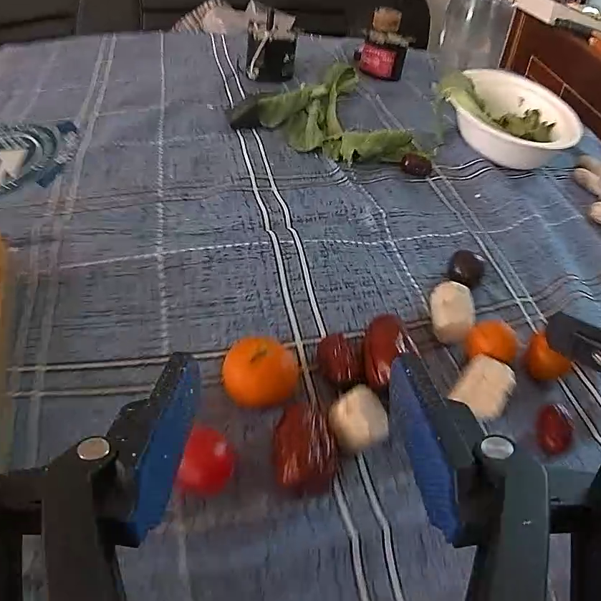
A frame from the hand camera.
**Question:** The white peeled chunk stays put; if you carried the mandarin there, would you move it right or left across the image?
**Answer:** right

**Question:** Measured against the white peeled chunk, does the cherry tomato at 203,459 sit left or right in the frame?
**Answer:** left

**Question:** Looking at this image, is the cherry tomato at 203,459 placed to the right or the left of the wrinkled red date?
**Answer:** left

